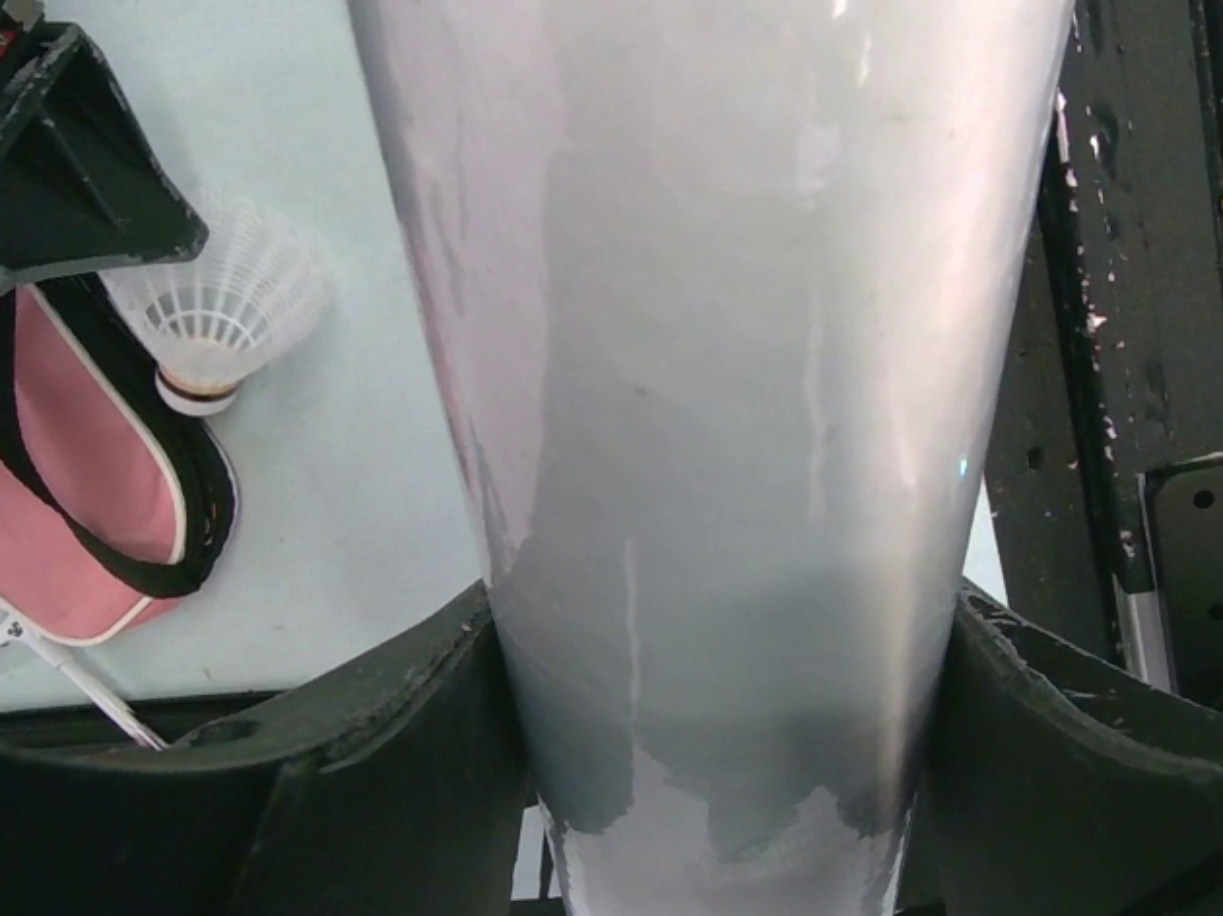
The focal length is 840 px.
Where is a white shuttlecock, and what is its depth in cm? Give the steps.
Location: (222, 309)
Edge pixels: (151, 351), (294, 228)
Span in the image = √((294 - 151)² + (351 - 228)²) = 189 px
Real span ≈ 6.4 cm
Depth = focal length × real span / span in the image = 840 × 6.4 / 189 = 28.4 cm
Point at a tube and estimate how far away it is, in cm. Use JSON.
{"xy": [713, 183], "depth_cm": 5.7}
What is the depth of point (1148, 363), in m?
0.262
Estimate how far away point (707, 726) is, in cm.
8.8
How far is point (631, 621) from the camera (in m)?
0.082
